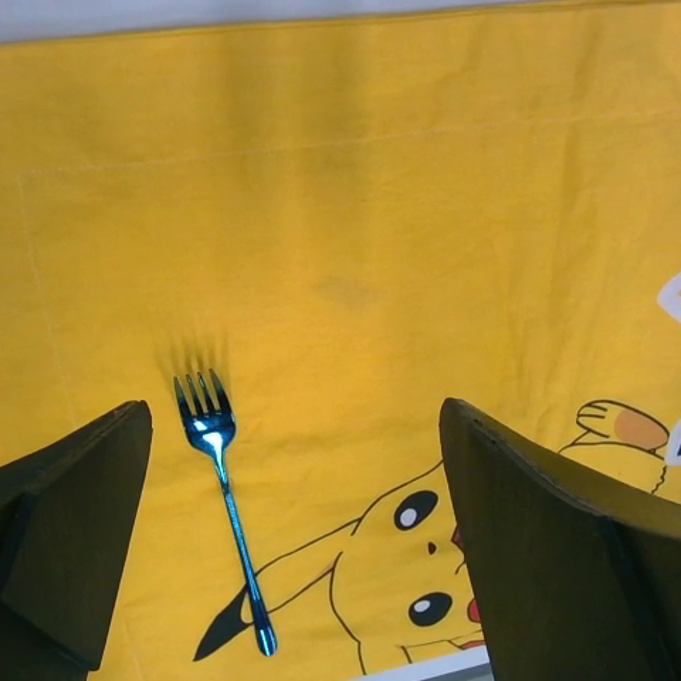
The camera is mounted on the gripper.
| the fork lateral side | Left |
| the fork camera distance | 26.0 centimetres |
